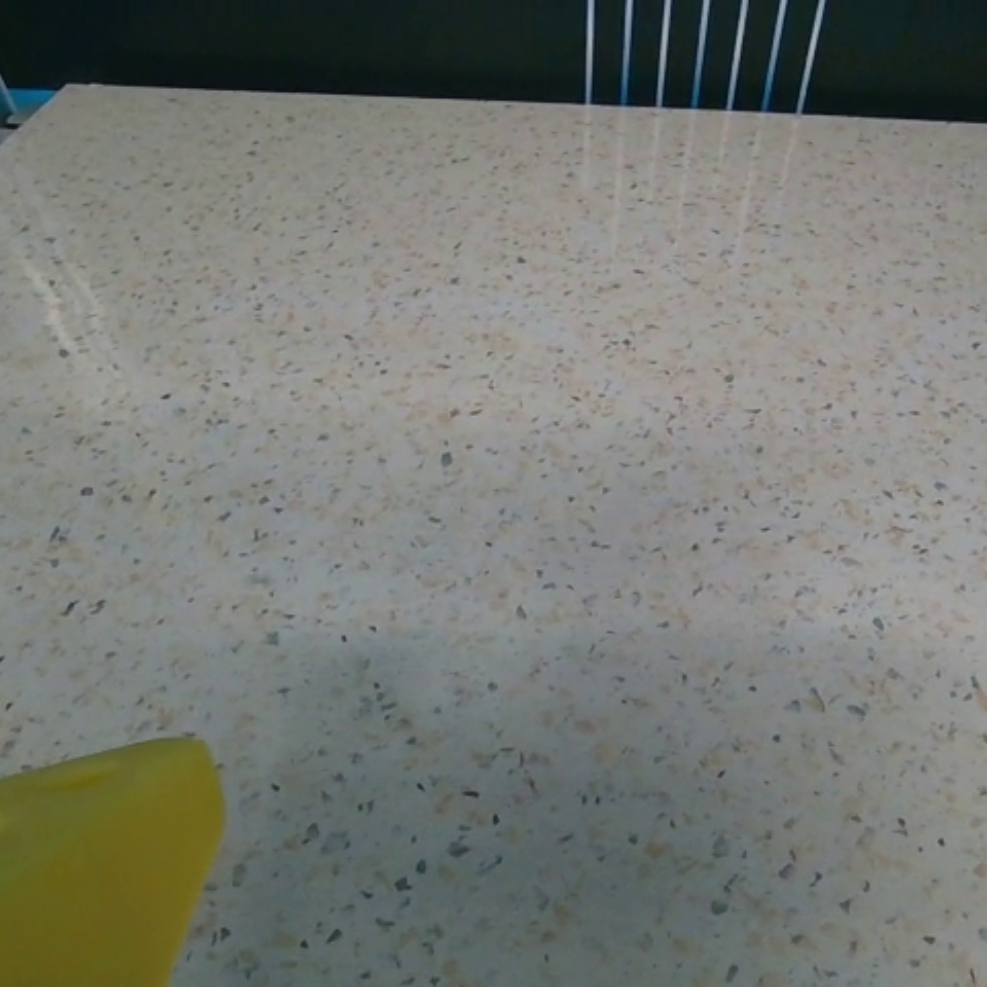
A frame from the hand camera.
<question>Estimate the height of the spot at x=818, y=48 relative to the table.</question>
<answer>Its height is 2.0 cm.</answer>
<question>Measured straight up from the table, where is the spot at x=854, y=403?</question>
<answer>It's 0.0 cm up.</answer>
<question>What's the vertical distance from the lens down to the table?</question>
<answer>It's 17.1 cm up.</answer>
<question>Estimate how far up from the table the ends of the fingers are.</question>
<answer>The drop is 7.9 cm.</answer>
